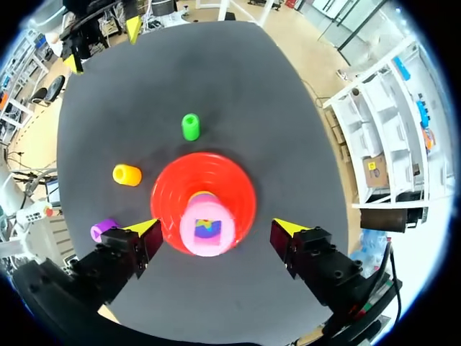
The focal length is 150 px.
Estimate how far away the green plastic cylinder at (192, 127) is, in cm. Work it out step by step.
Physical span ≈ 2.7 cm
Edges: (181, 127), (199, 127)
Span in pixels = 199 − 181 = 18 px
Distance from the camera = focal length × physical span / span in pixels = 150 × 2.7 / 18 = 22.5 cm
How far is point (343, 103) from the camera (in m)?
0.958
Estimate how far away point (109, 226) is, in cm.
19.7
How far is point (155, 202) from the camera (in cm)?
21.8
